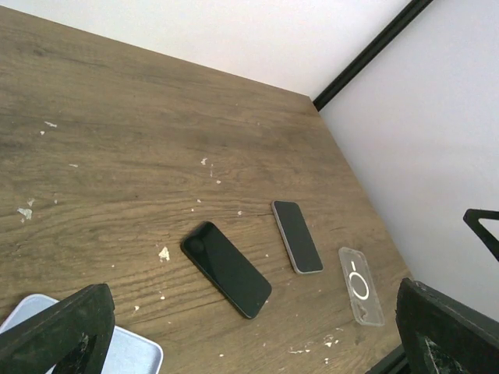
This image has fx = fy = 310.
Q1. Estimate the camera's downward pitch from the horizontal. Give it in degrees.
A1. About 40°.

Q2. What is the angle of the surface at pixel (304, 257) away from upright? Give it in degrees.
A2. About 90°.

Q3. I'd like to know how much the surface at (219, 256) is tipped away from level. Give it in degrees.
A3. About 0°.

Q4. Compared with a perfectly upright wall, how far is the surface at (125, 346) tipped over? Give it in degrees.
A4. About 88°.

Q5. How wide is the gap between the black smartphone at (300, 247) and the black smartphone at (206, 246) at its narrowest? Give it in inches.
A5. About 3.0 inches.

